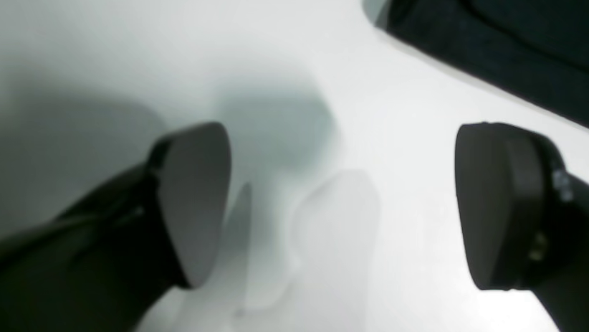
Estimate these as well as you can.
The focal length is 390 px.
Q: How far is the point at column 246, row 155 away from the point at column 219, row 331?
[A] 0.067m
[B] 0.032m
A: [A]
Q: Between the point at column 193, row 57 and the point at column 522, row 195, what's closest to the camera?
[A] the point at column 193, row 57
[B] the point at column 522, row 195
A: [B]
Q: What's the 3D distance the point at column 522, row 195 to the point at column 193, row 57?
[A] 0.077m
[B] 0.045m
[C] 0.132m
[D] 0.227m
A: [C]
